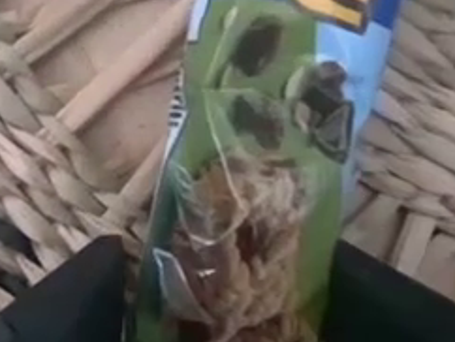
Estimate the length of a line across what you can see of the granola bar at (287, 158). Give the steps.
True span: about 2.9 cm
Edge pixels: (169, 130), (358, 175)
Span in pixels = sqrt((358 - 169)^2 + (175 - 130)^2) = 194 px
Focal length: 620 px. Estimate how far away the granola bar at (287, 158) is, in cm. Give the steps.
Depth = focal length * true span / span in pixels = 620 * 2.9 / 194 = 9.3 cm
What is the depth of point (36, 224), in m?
0.108
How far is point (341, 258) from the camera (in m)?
0.096
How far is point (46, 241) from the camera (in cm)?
10.8
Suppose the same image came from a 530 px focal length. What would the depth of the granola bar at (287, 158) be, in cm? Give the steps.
Depth = focal length * true span / span in pixels = 530 * 2.9 / 194 = 7.9 cm
